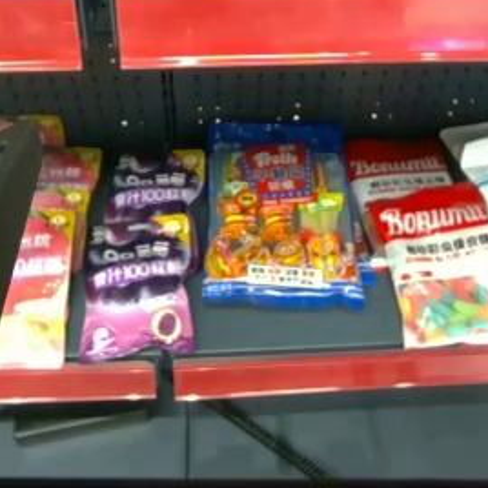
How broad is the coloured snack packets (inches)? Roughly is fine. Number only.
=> 6
